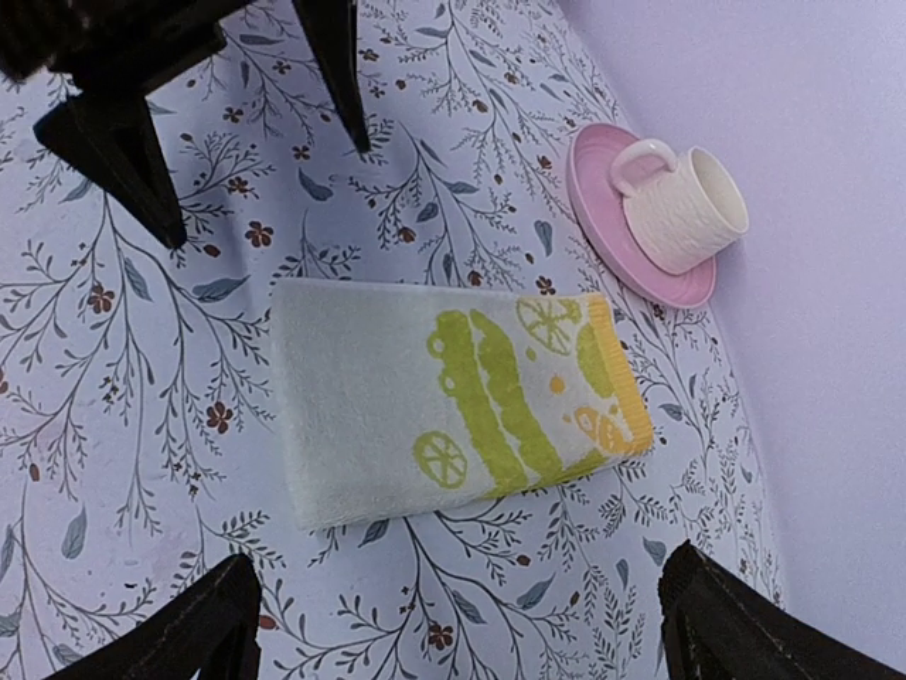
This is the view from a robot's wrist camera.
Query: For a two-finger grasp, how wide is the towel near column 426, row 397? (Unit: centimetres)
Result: 11.9
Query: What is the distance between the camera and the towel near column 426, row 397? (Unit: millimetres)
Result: 257
